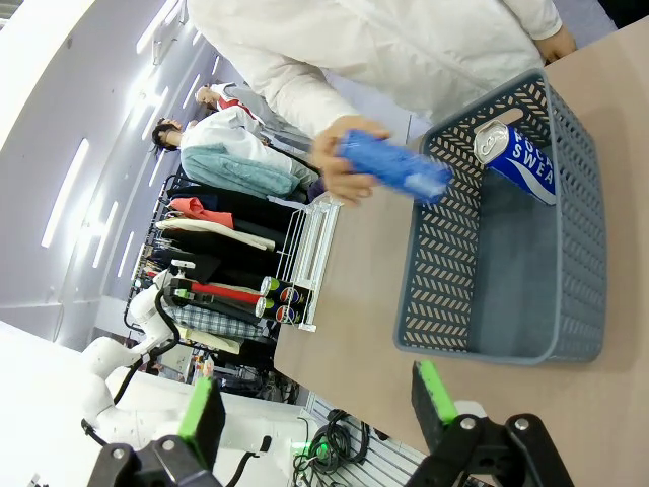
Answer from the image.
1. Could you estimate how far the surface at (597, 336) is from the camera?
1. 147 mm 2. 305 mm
2. 305 mm
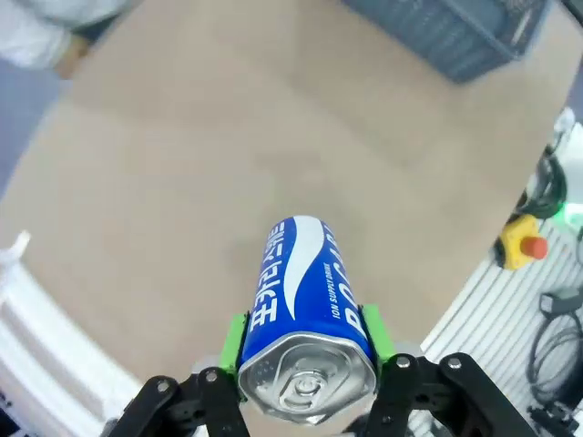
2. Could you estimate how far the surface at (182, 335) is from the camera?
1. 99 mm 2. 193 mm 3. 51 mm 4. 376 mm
4. 376 mm
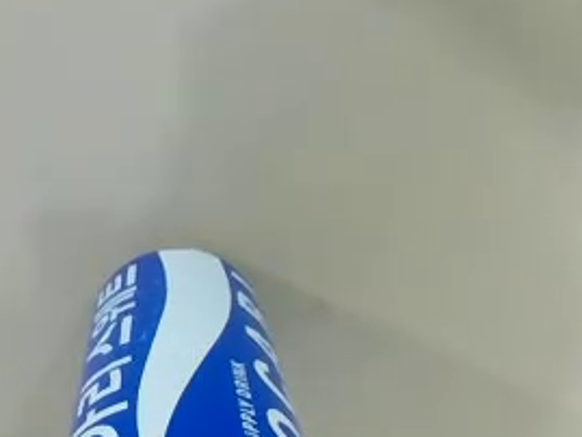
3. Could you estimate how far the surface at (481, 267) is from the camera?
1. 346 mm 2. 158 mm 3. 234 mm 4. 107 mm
3. 234 mm
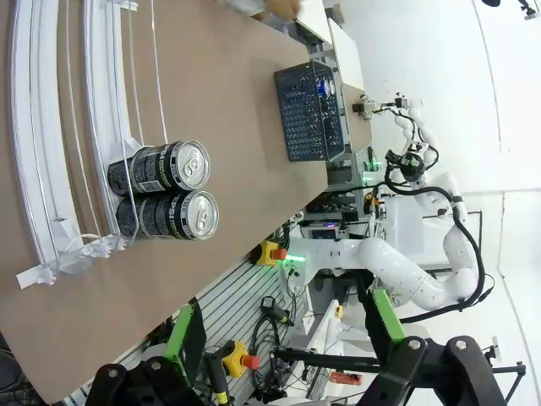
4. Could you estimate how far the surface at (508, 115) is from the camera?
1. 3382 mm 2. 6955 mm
1. 3382 mm
